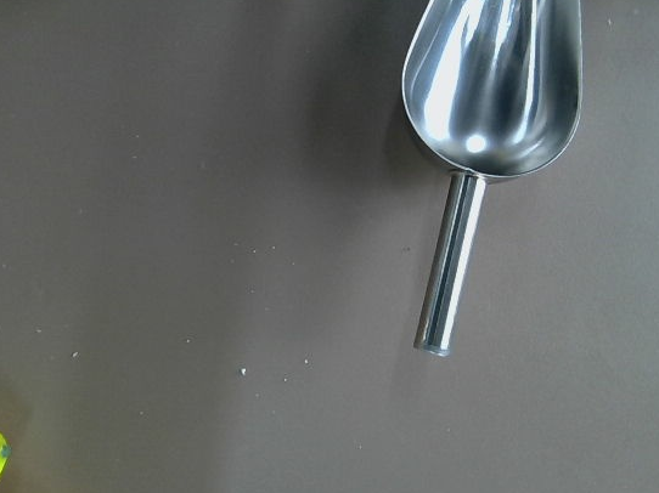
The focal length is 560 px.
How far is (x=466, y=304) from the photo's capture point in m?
0.341

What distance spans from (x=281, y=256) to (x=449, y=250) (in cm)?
10.2

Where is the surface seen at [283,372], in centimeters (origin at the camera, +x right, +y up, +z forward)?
(-2.7, -7.5, 33.9)

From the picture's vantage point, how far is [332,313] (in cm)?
33.9

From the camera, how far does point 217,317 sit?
33.6 centimetres

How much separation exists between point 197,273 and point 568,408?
241 millimetres

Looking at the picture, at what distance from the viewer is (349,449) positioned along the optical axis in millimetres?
343

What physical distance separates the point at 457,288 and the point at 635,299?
0.136 metres

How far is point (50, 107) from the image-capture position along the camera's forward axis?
32.7cm

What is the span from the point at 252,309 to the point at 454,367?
0.127 metres

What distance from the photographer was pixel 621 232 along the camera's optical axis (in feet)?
1.120

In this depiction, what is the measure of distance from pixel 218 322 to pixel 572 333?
0.216 meters

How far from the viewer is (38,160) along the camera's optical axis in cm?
32.8

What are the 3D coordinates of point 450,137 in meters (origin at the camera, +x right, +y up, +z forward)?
(0.068, 0.061, 0.311)

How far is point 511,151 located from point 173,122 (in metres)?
0.194

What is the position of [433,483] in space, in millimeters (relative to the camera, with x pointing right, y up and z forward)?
(64, -145, 346)

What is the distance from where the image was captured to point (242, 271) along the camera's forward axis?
13.21 inches

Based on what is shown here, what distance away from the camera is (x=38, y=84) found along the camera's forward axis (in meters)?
0.326
